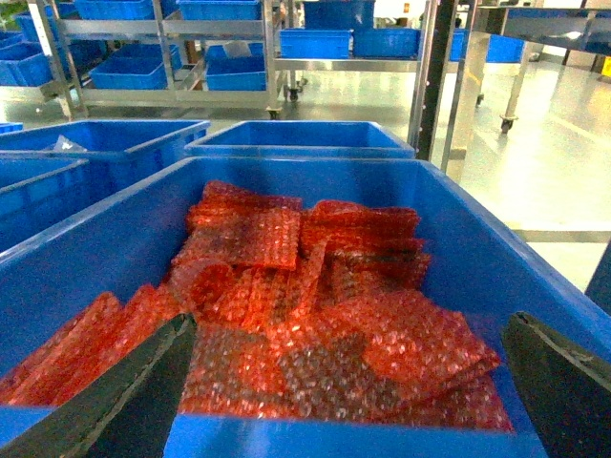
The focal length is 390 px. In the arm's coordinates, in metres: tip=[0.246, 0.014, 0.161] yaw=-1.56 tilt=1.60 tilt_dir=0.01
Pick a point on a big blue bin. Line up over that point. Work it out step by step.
Big blue bin: at (52, 269)
Going straight down, the gripper lands at: (339, 436)
Gap right in the image ≈ -0.194 m
Gap up in the image ≈ 0.147 m
Image right, in the arm's axes = (cos(yaw), sin(yaw)) = (cos(-1.56), sin(-1.56)) = (0.011, -1.000)
Image up, in the arm's axes = (-sin(yaw), cos(yaw)) = (1.000, 0.011)
Move = gap right × image right + gap up × image up = -0.194 × (0.011, -1.000) + 0.147 × (1.000, 0.011) = (0.145, 0.196) m
New position = tip + move = (0.246, 0.014) + (0.145, 0.196) = (0.391, 0.210) m
Distance to move = √(0.145² + 0.196²) = 0.244 m
Lined up already (within 0.02 m)? 0.244 ≥ 0.02, so no
